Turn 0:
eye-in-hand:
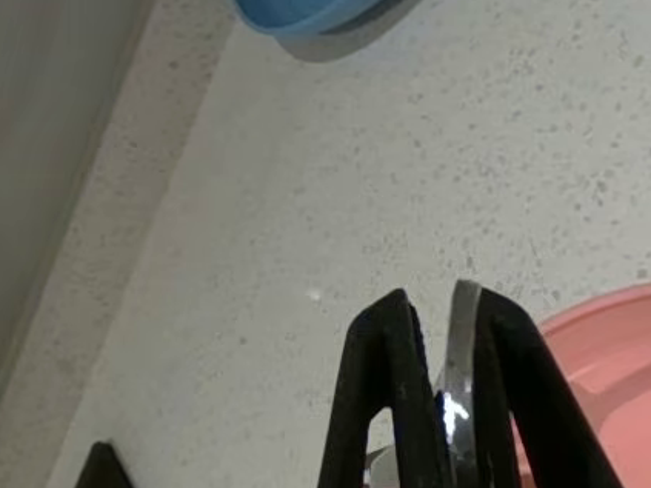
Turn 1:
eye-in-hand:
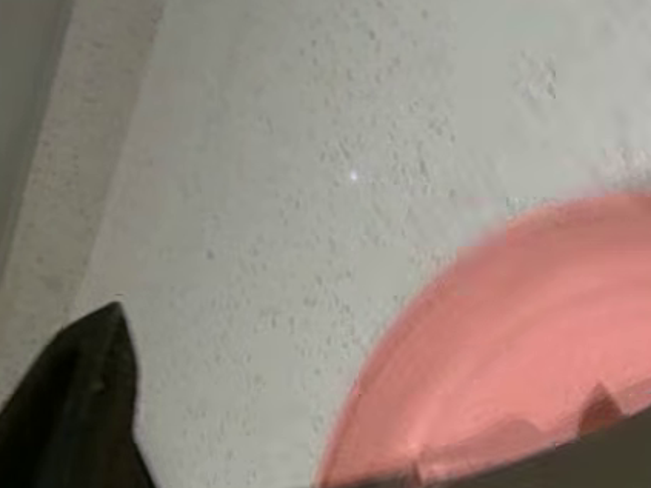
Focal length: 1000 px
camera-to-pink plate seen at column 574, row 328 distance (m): 0.22
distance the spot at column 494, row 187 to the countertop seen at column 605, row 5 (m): 0.05
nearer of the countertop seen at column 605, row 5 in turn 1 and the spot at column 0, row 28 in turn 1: countertop seen at column 605, row 5 in turn 1
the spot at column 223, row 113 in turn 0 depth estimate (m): 0.51
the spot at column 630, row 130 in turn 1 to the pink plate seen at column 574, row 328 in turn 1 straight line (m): 0.05
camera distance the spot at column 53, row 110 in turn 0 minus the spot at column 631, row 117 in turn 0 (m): 0.25
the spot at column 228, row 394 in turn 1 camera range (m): 0.38
